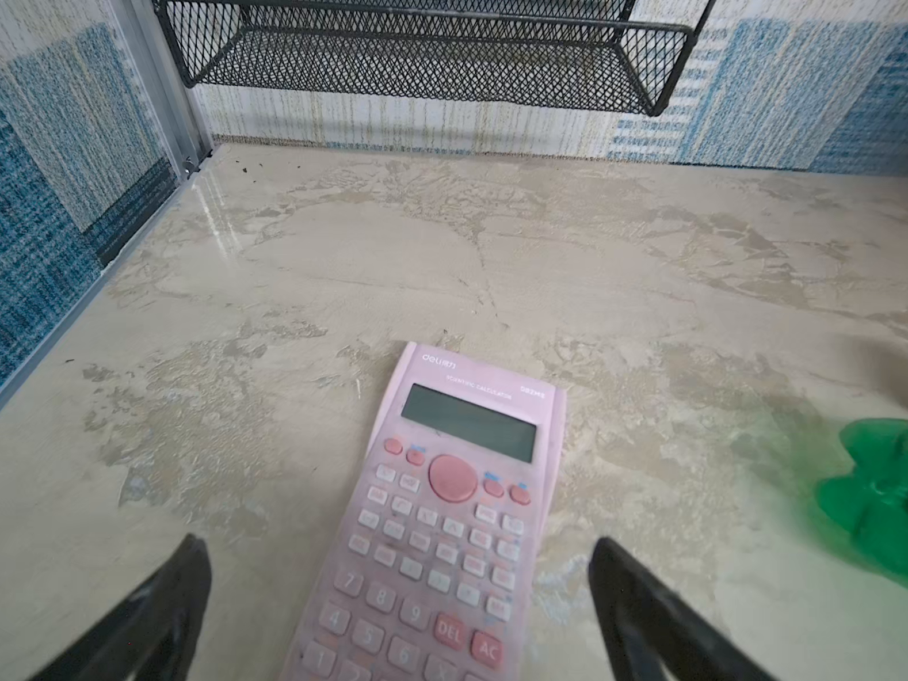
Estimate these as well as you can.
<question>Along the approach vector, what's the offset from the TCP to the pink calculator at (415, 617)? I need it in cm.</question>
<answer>The pink calculator at (415, 617): 1.7 cm.</answer>
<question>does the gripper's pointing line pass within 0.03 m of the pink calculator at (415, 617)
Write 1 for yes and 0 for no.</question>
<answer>0</answer>
